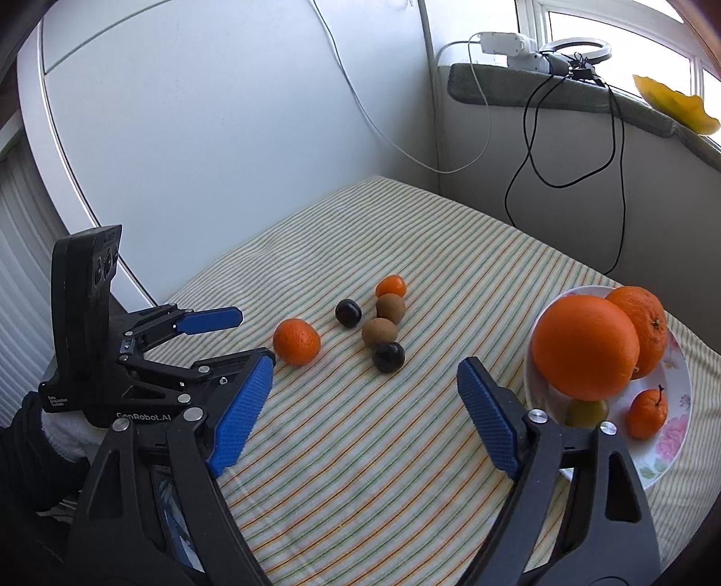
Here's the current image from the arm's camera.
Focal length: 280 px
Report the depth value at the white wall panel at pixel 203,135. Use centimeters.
27.1 cm
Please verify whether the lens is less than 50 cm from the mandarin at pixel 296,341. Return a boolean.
true
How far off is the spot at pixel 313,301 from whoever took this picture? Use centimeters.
27.5 cm
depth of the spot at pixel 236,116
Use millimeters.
285 mm
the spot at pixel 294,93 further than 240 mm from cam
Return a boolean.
true
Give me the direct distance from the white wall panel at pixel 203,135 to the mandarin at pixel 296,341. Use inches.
11.1 in
